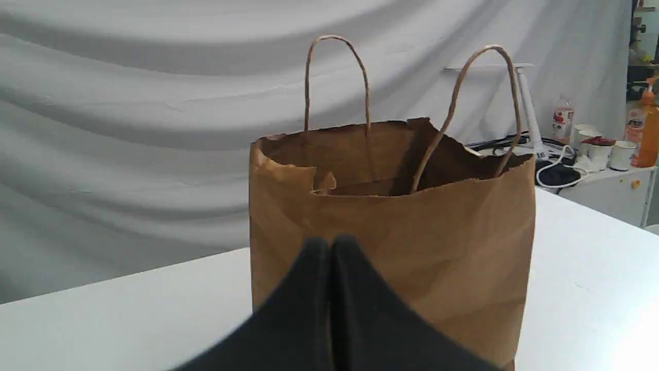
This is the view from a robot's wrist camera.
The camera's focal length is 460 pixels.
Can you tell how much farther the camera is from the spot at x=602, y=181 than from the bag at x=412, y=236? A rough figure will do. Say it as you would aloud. one thousand two hundred sixty-six millimetres
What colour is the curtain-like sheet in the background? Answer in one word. White
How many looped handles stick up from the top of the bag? There are two looped handles.
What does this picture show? An open brown paper bag stands on a white surface in front of a hanging sheet, with bottles and cups on a counter in the background and a dark gripper at the bottom of the view.
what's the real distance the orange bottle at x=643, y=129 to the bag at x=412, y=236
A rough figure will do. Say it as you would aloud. one thousand six hundred eighty-two millimetres
